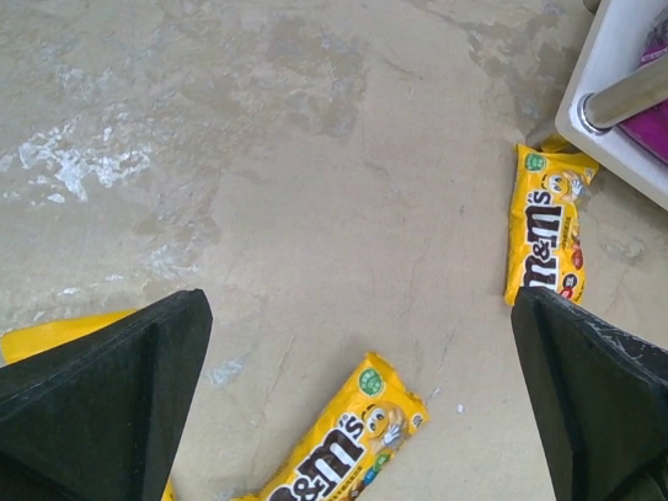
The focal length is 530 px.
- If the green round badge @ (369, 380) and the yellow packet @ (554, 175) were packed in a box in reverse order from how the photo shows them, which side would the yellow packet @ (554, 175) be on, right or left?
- Left
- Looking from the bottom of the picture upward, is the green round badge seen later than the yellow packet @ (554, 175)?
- No
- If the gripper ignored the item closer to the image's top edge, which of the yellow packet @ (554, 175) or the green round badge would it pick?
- The green round badge
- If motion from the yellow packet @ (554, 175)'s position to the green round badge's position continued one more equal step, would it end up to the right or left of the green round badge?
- Left
